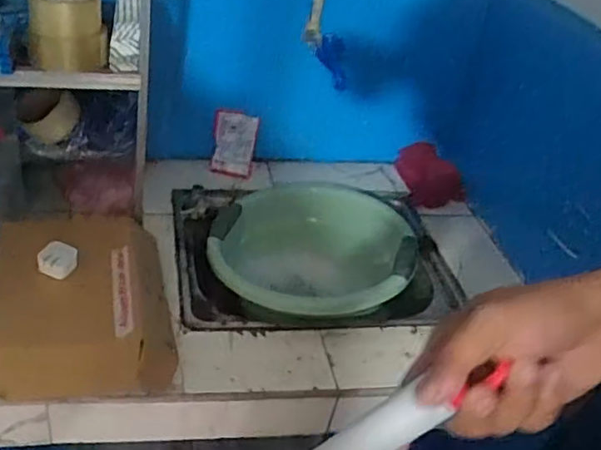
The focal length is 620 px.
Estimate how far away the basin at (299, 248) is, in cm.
113.2
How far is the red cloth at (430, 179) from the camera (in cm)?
127.2
